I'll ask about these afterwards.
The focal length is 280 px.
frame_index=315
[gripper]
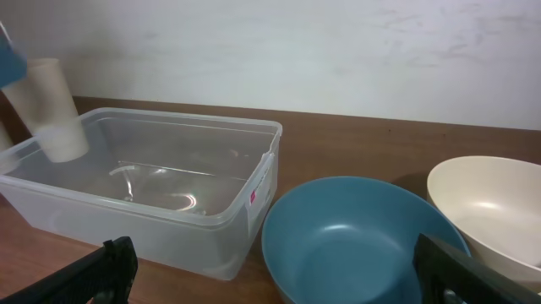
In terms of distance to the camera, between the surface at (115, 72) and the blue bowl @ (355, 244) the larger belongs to the surface at (115, 72).
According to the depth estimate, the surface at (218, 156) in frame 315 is 16.2 inches from the camera.
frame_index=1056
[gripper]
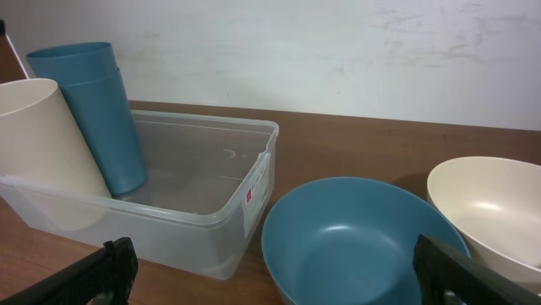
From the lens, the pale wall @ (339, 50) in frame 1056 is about 21.5 inches away.
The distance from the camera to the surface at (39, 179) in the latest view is 11.3 inches.
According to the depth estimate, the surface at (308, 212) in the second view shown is 11.8 inches from the camera.
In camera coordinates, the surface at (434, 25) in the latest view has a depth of 18.8 inches.
